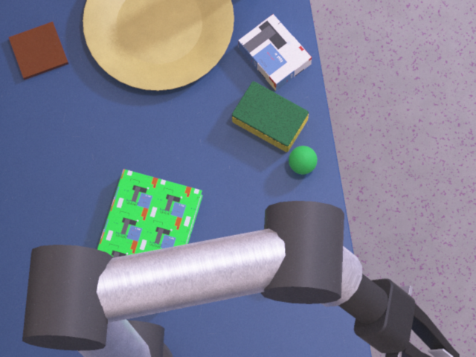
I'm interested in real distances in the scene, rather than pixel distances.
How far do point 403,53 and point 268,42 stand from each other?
1.09m

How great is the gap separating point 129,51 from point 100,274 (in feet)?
2.39

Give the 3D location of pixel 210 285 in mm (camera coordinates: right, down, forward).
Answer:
(-30, 117, 1521)

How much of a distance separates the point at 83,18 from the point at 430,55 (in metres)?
1.22

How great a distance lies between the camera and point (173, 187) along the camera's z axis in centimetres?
207.1

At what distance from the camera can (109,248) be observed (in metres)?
2.04

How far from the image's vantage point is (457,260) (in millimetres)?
3028

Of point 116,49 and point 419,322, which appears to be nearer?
point 419,322

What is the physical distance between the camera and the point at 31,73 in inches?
84.46

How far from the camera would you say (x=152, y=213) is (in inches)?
81.07

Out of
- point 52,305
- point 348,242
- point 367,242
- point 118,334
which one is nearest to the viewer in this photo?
point 52,305

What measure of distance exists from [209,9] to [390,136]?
1031 mm

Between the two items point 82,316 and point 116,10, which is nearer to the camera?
point 82,316

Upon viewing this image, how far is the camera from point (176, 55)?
7.073 ft

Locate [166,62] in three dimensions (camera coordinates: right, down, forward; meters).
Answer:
(-0.111, -0.179, 2.153)

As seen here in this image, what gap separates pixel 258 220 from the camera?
2081mm

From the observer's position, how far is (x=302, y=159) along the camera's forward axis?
6.770 ft
